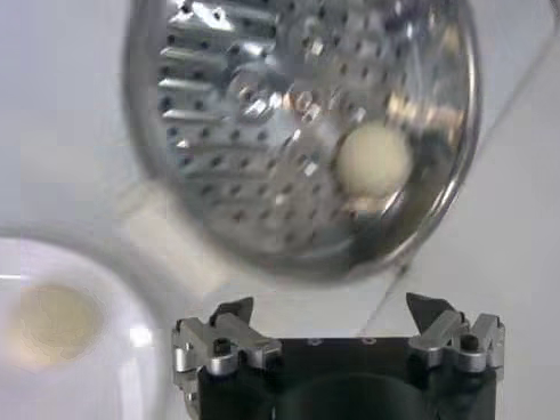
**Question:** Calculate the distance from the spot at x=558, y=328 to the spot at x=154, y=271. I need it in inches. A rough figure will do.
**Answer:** 18 in

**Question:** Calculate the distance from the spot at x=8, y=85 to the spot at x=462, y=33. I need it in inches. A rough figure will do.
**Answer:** 17 in

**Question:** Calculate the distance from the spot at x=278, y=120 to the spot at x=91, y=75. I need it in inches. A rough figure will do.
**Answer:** 9 in

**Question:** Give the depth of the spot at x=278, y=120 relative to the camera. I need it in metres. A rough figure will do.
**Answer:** 0.32 m

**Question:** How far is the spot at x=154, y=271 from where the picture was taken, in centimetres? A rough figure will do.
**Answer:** 45 cm

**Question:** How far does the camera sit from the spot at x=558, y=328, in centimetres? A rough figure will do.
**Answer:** 38 cm

